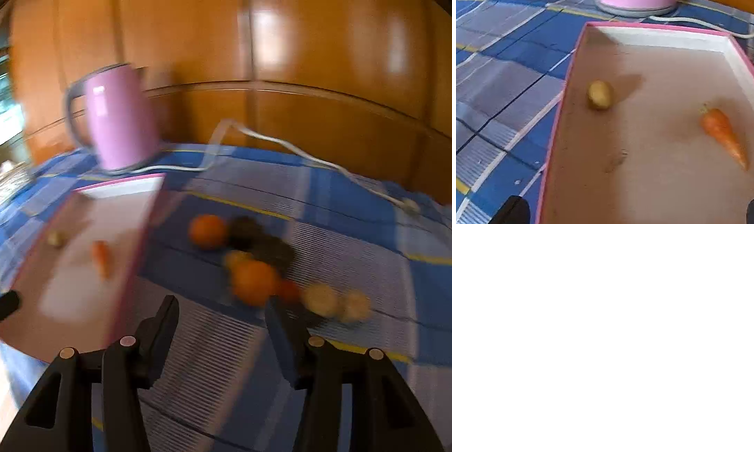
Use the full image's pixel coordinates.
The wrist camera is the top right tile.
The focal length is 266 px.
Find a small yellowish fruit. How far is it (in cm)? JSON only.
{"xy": [600, 94], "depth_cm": 22.3}
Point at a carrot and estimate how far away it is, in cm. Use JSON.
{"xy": [724, 132], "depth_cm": 21.0}
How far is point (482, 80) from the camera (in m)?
0.261
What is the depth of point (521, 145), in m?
0.200
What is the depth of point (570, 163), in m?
0.192
